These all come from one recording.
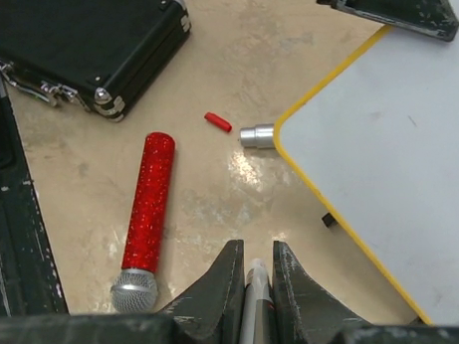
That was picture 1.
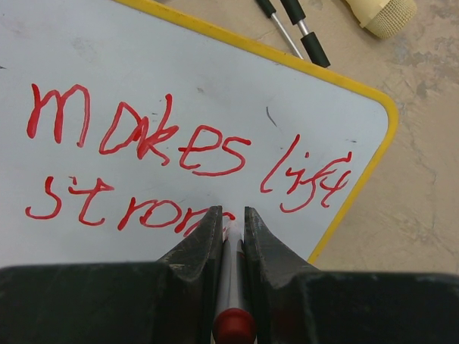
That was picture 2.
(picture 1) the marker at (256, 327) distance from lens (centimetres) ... 10
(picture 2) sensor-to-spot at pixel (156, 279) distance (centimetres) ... 3
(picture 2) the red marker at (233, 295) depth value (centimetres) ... 8
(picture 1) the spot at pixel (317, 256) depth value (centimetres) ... 45
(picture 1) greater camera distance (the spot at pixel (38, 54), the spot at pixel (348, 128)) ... spot at pixel (38, 54)
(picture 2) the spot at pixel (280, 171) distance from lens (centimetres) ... 19
